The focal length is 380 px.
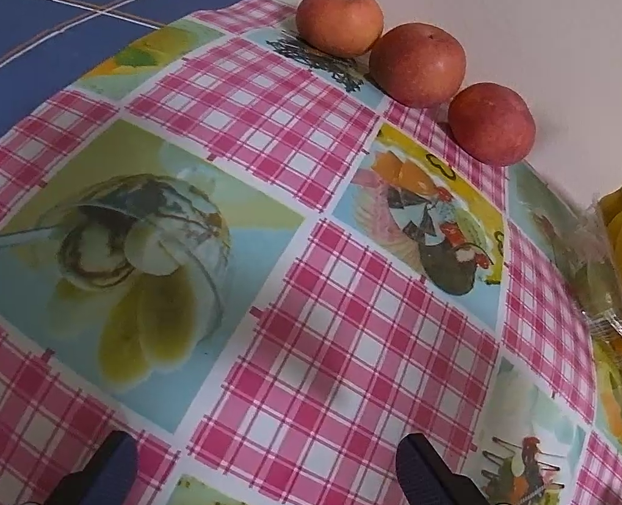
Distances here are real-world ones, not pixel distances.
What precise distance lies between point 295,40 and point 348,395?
282 millimetres

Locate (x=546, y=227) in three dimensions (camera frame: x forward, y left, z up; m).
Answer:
(0.304, -0.222, 0.035)

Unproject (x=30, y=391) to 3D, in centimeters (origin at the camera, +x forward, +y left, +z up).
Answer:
(9.8, 9.9, -4.5)

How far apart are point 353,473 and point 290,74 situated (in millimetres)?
244

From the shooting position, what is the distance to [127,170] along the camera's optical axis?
16.0 cm

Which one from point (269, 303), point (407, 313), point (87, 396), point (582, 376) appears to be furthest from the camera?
point (582, 376)

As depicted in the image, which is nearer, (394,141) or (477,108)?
(394,141)

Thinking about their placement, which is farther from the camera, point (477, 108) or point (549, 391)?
point (477, 108)

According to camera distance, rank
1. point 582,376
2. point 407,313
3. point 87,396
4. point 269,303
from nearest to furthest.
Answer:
point 87,396 < point 269,303 < point 407,313 < point 582,376

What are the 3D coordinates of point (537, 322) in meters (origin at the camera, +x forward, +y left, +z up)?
(0.219, -0.155, -0.038)

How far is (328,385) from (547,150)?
0.362 meters

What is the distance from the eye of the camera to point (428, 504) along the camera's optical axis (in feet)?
0.263

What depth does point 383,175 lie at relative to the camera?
0.717 ft

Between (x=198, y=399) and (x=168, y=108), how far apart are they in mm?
154

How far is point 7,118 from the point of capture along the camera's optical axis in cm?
15.1

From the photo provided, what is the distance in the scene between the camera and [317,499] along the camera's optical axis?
0.119 metres

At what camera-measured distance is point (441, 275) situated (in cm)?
19.8

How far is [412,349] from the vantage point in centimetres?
17.0

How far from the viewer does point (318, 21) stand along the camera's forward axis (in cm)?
26.4

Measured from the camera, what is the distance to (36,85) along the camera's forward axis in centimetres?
17.0

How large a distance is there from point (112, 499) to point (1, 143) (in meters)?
0.182

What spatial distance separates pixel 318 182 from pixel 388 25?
0.250m
